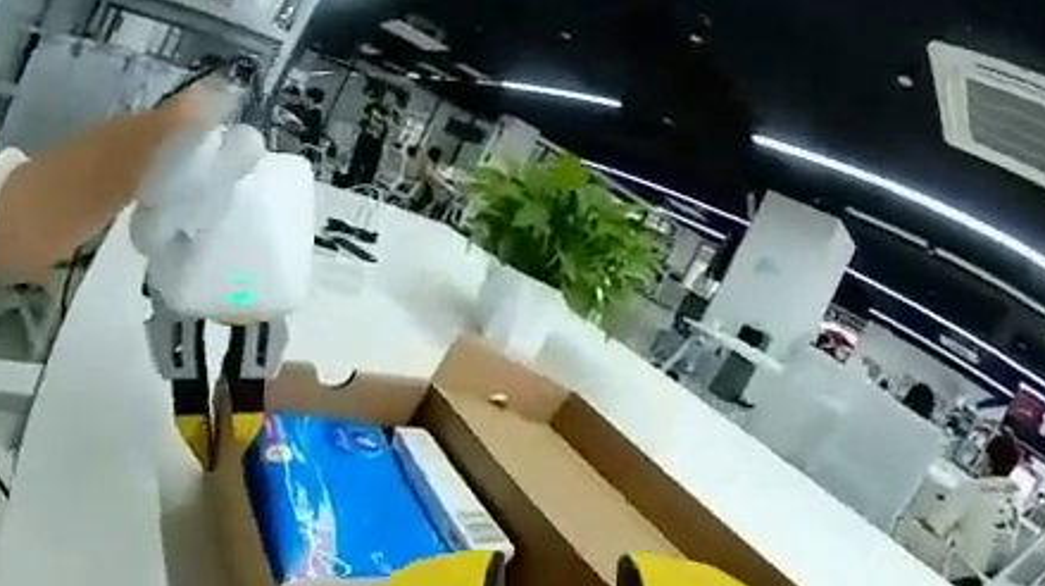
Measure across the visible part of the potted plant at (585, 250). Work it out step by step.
Actual size ≈ 27.0 cm
Edge pixels: (495, 265), (660, 238)
Apparent size = sqrt((660 - 495)^2 + (265 - 238)^2) = 167 px
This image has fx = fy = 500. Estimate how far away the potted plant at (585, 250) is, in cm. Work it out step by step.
Depth = focal length * actual size / apparent size = 500 * 27.0 / 167 = 80.8 cm
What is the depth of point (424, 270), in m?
1.075
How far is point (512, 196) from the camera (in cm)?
77.4
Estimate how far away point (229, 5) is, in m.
1.471
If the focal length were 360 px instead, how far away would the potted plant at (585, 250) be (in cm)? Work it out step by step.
Depth = focal length * actual size / apparent size = 360 * 27.0 / 167 = 58.2 cm
